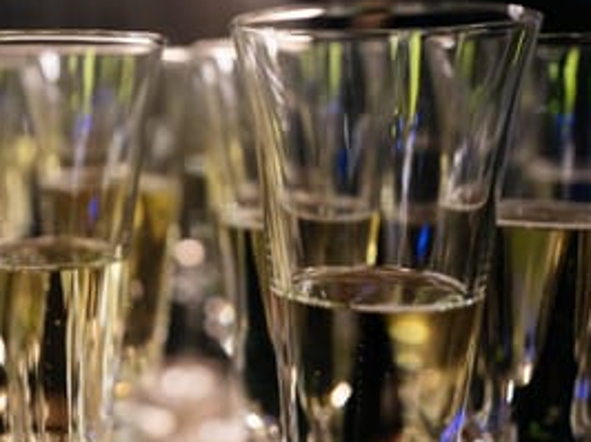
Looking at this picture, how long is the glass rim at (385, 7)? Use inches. 3.0 in
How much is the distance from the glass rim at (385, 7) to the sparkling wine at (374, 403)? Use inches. 4.2 in
